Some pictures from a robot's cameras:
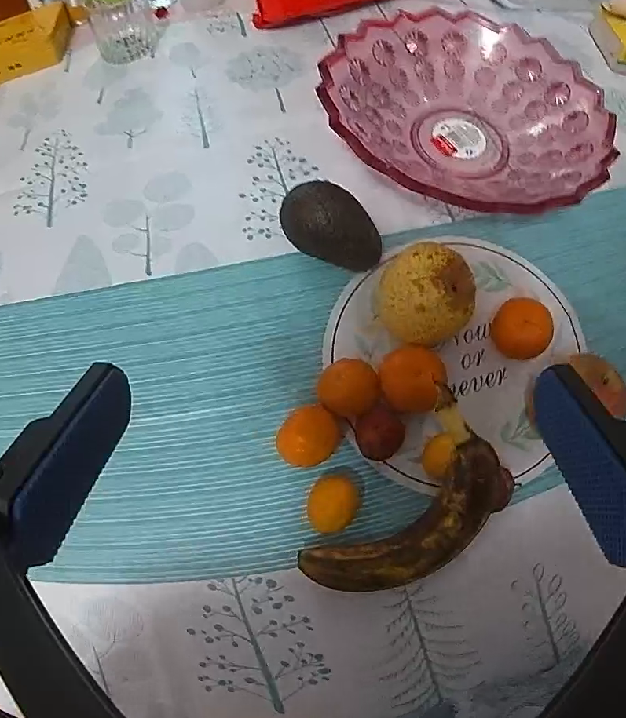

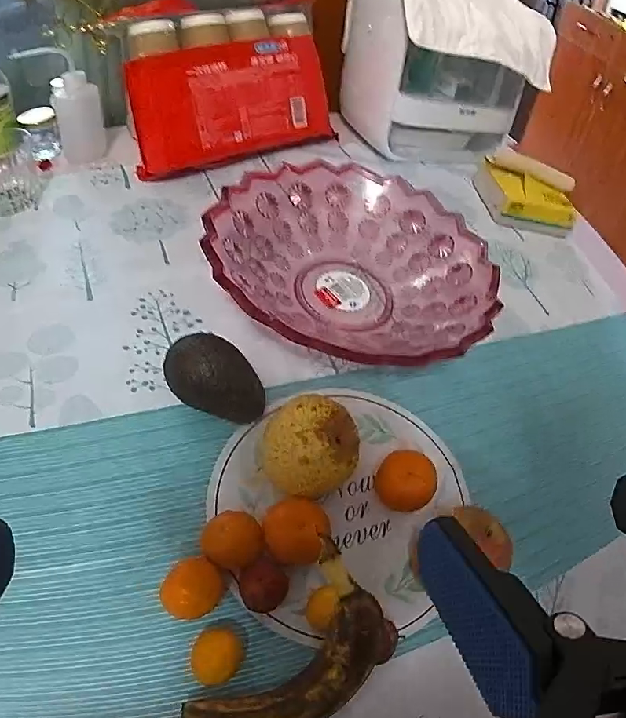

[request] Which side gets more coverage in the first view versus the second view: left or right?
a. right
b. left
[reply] b. left
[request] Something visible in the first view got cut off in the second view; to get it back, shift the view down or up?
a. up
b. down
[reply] b. down
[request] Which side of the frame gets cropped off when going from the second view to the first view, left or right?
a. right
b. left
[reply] a. right
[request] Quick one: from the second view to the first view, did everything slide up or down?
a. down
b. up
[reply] b. up
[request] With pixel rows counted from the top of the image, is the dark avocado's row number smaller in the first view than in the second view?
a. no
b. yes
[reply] b. yes
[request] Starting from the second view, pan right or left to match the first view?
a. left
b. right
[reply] a. left
